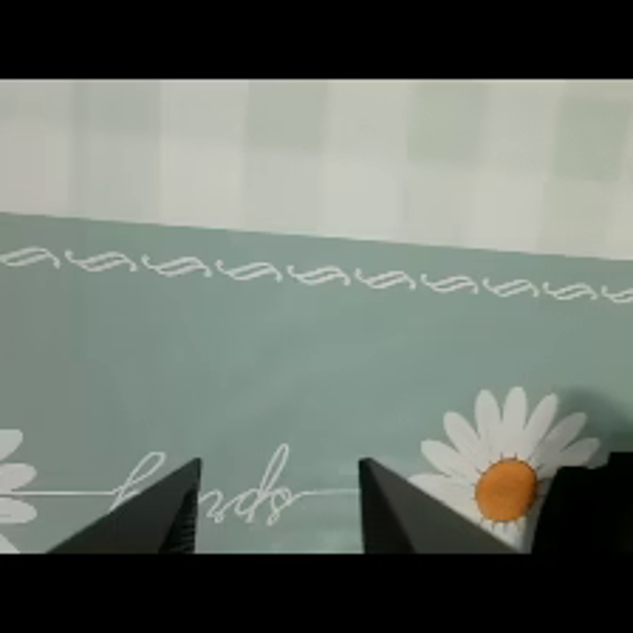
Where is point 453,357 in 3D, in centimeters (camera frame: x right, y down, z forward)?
(9.9, 0.3, 36.0)

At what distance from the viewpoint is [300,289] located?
336mm

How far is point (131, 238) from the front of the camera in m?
0.314

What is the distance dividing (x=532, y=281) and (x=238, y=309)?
16.4cm

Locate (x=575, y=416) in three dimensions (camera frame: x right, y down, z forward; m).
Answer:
(0.176, 0.038, 0.380)

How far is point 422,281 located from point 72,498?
0.217 m

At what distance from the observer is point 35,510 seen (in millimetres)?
333

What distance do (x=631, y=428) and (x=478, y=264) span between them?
14.2 cm

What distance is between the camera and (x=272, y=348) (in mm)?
340

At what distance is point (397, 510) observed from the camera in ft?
0.511

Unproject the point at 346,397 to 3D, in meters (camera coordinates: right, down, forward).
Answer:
(0.039, 0.025, 0.353)

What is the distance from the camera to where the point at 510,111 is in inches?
13.16

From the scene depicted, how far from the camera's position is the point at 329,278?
338mm

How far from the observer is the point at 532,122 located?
33.8 cm

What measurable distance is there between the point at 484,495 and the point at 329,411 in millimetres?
110

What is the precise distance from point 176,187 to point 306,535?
201 mm

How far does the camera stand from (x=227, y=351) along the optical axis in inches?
13.21

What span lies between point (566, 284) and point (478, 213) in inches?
2.66
